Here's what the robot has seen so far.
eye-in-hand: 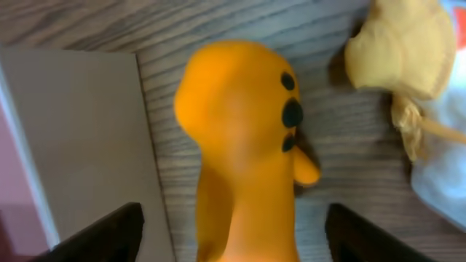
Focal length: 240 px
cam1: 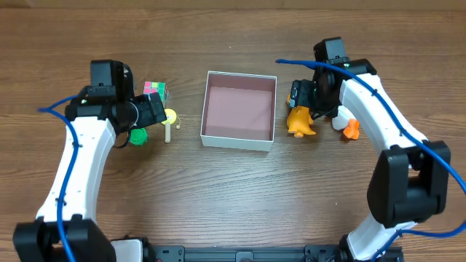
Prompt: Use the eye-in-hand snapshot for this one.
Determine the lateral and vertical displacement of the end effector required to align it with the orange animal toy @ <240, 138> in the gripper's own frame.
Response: 4 mm right and 25 mm up to line up with the orange animal toy @ <240, 138>.

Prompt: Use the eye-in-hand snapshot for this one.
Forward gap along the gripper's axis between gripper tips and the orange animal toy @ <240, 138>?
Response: 20 mm ahead.

